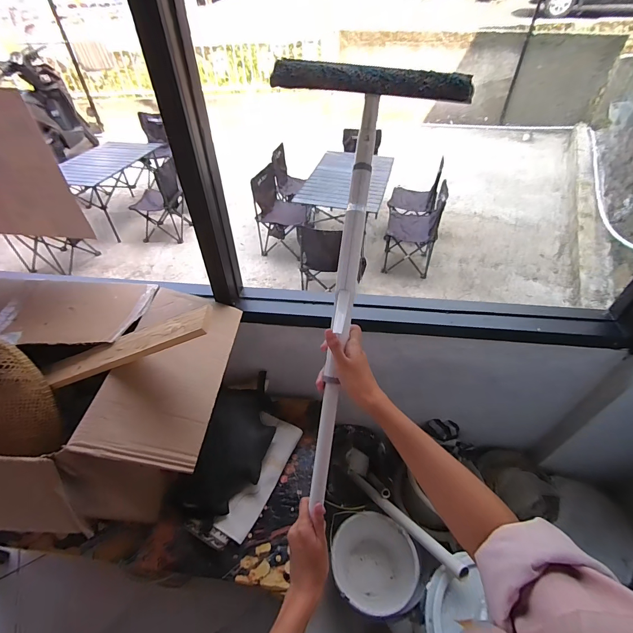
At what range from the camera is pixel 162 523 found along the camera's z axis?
87.2cm

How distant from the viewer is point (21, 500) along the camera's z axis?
59.6cm

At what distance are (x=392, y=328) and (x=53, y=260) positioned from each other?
2513 millimetres

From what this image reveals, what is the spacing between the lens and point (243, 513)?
34.24 inches

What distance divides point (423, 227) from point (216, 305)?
1.799 meters

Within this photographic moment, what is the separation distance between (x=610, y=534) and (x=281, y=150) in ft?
9.187

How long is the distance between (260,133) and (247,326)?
212.9cm

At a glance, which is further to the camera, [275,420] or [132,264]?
[132,264]

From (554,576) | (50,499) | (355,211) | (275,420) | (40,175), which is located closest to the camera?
(554,576)

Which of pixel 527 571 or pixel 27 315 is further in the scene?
pixel 27 315

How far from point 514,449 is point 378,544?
62.2 centimetres

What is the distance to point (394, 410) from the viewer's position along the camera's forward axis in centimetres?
43.3

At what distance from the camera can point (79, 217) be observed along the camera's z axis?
2.930 feet

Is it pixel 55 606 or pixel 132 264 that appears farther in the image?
pixel 132 264

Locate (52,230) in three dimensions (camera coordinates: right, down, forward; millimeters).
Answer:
(-674, -220, 860)

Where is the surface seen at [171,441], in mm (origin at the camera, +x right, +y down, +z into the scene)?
(-269, 232, 625)

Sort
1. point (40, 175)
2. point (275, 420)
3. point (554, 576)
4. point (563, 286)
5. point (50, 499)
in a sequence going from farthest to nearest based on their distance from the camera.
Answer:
point (563, 286), point (275, 420), point (40, 175), point (50, 499), point (554, 576)

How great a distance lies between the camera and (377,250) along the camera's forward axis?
8.837ft

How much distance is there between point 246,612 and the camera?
107.1 centimetres

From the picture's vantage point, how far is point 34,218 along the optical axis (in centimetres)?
81.8

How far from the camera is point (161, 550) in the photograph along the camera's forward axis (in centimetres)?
84.8

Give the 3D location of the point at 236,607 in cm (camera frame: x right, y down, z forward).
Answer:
(-25.4, 92.7, 107.0)

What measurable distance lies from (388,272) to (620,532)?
1725mm
